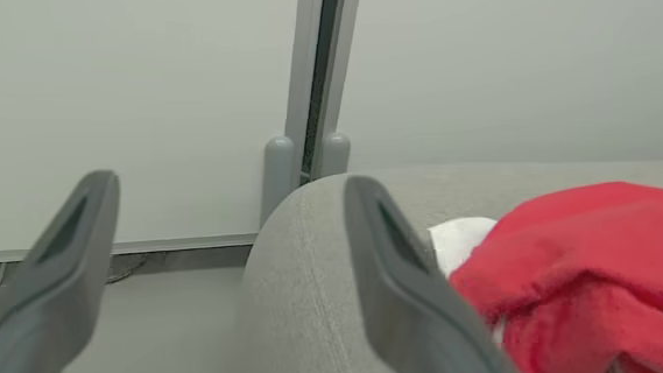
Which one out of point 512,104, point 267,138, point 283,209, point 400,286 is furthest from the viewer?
point 512,104

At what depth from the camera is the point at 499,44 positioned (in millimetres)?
775

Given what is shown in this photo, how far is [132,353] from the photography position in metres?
0.724

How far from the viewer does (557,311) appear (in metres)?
0.272

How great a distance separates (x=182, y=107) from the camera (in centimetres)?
69.0

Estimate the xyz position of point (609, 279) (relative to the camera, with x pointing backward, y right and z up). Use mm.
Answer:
(-261, 115, -39)

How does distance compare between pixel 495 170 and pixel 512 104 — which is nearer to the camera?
pixel 495 170

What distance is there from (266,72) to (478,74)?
28.9cm

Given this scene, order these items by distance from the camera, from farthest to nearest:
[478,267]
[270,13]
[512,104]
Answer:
[512,104]
[270,13]
[478,267]

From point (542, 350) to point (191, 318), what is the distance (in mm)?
606

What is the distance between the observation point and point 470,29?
0.751 metres

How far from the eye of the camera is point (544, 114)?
863mm

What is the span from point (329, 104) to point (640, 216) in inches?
19.70

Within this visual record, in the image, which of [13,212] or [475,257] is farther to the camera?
[13,212]

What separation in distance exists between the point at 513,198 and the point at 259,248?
208mm

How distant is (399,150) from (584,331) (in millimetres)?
585

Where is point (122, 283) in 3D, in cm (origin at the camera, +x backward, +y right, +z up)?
(-82.0, -31.2, -14.7)

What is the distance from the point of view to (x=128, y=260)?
0.862 m

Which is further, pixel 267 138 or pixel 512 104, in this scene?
pixel 512 104

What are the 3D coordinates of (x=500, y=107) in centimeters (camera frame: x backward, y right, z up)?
(-83.5, 23.0, 11.0)

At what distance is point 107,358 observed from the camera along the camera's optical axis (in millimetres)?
707

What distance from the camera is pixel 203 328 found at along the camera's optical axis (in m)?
0.784

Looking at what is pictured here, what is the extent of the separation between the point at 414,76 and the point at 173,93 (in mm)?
315
